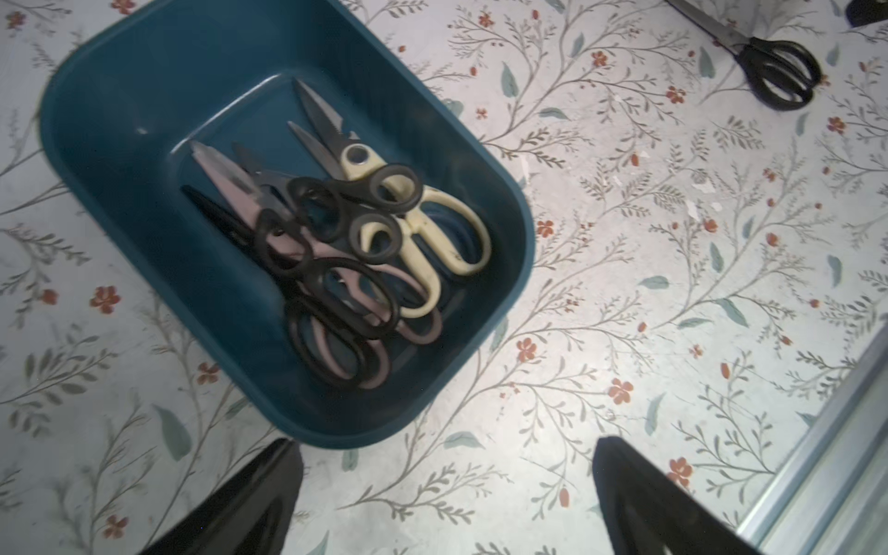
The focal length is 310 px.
**Question:** What is the up/down distance the TCP must travel in the tool frame to align with the black-handled scissors seen at (778, 66)?
(a) 121 mm down (b) 121 mm up
**Answer:** (b) 121 mm up

**Question:** I'm aiming for the black-handled scissors seen at (778, 66): left or right from here?
(a) left (b) right
**Answer:** (b) right

**Question:** Tool tip moves 130 mm along its heading. Still short of the black-handled scissors seen at (778, 66) afterwards?
(a) No (b) Yes
**Answer:** (b) Yes

